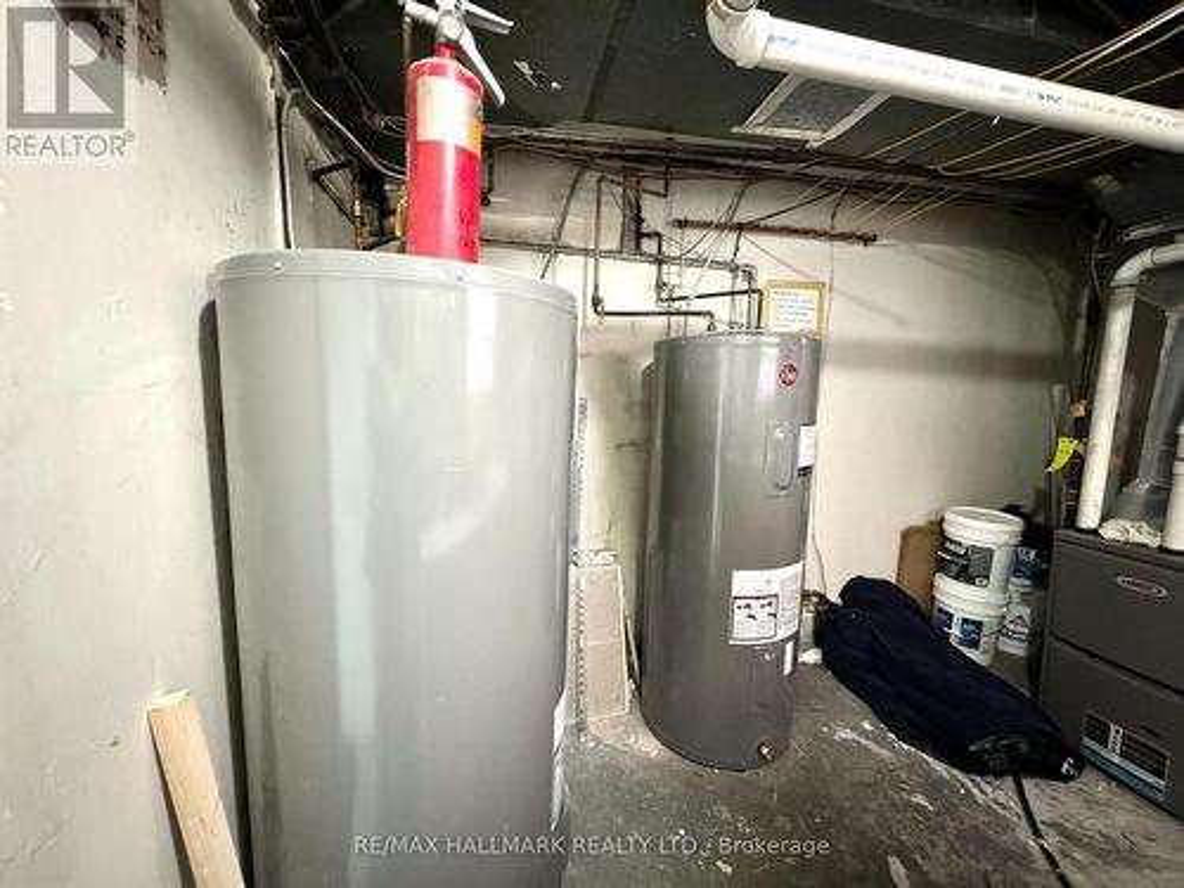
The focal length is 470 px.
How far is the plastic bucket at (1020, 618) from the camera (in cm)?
215.6
